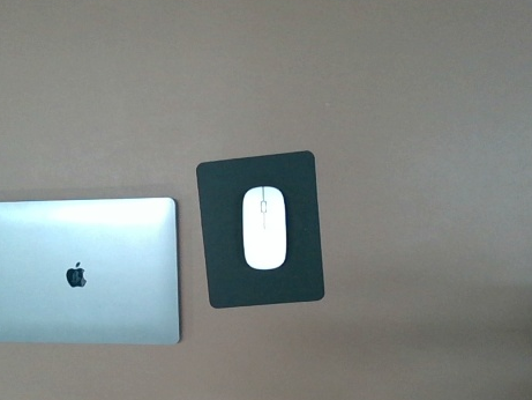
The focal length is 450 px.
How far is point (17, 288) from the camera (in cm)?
66.9
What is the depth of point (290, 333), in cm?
64.3
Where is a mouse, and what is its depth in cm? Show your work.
Pixel: (266, 227)
Edge pixels: (264, 186), (264, 269)
Span in the image = 269 - 186 = 83 px
Actual span ~ 11.4 cm
Depth = focal length * actual span / span in the image = 450 * 11.4 / 83 = 61.8 cm
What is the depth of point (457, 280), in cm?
61.3
